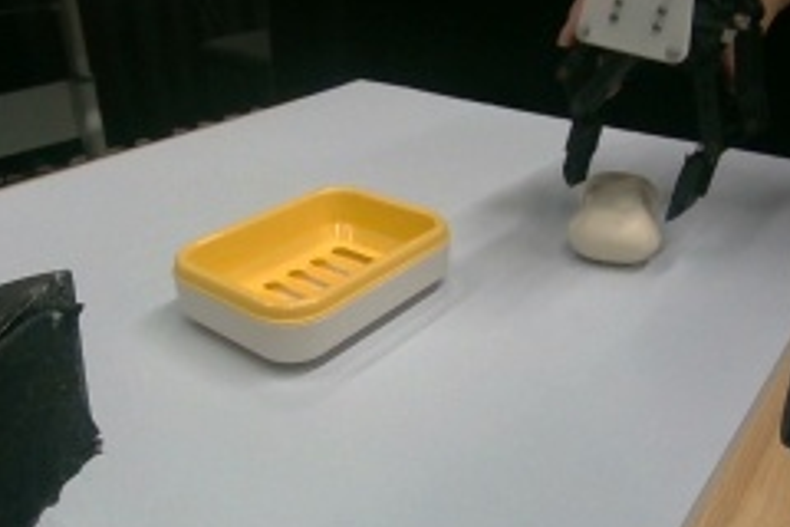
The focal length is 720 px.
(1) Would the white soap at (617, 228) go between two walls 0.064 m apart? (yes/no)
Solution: yes
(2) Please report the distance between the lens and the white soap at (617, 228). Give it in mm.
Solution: 397 mm
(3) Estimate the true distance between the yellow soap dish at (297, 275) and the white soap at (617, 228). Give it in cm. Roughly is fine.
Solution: 18 cm
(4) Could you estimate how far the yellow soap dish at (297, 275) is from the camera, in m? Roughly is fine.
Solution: 0.39 m
